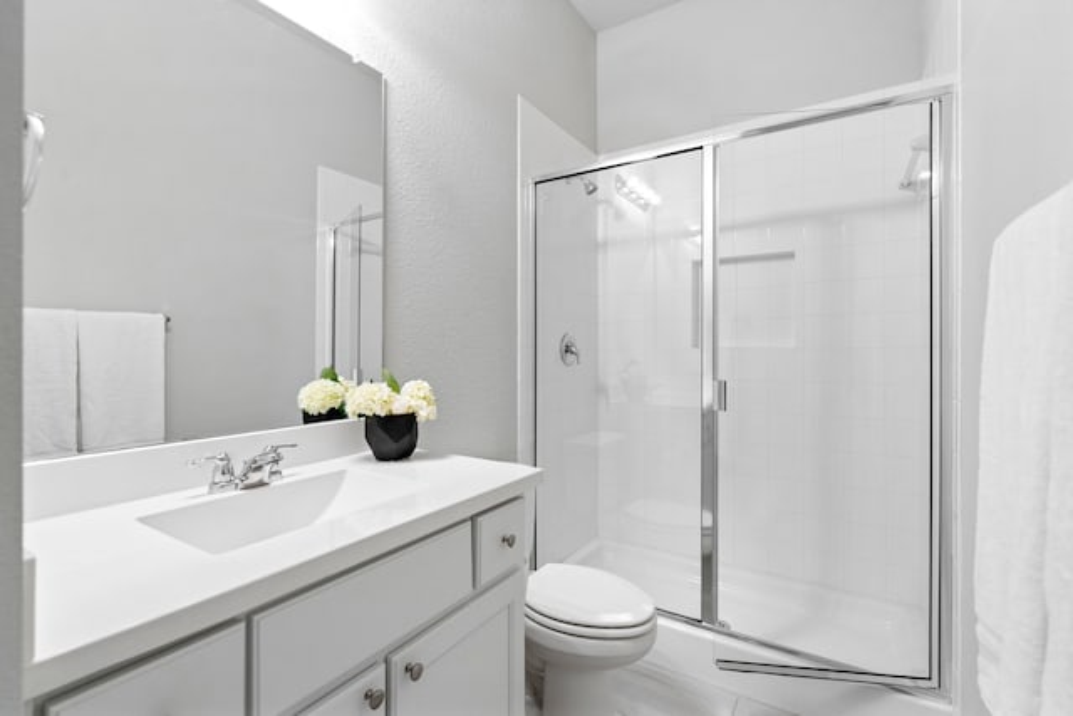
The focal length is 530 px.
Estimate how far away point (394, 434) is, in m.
1.330
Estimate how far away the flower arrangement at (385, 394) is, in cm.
131.7
